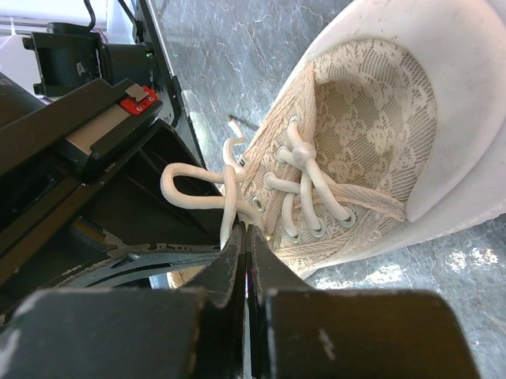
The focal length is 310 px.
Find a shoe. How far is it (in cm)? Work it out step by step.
Pixel: (375, 155)
Edges: (333, 20), (333, 264)
Apparent size = 264 - 20 = 244 px
True size ≈ 10.0 cm
Depth = focal length × true size / apparent size = 310 × 10.0 / 244 = 12.7 cm
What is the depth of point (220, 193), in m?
0.162
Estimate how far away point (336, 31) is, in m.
0.110
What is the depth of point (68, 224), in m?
0.095
